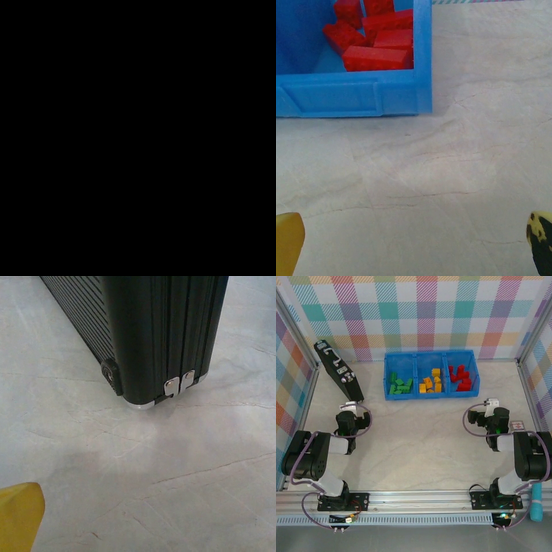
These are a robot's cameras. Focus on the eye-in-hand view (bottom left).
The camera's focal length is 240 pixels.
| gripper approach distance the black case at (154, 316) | 4 cm |
